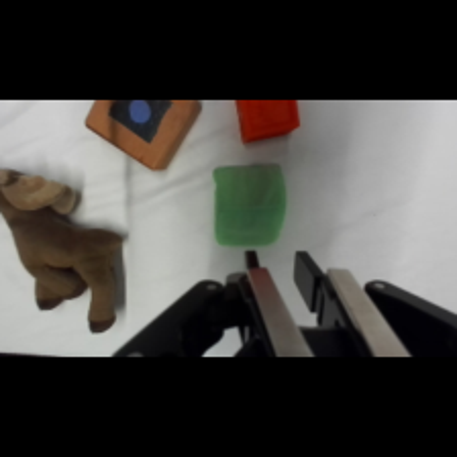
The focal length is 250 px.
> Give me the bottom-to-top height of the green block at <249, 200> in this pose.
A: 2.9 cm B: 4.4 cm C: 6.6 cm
B
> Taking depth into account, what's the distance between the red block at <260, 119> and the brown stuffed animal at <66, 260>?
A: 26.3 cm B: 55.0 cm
A
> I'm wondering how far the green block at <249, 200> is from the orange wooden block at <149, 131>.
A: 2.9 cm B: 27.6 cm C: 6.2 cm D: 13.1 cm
D
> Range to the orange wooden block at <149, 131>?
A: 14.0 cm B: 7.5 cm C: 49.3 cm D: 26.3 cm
D
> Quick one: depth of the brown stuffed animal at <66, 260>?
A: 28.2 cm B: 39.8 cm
A
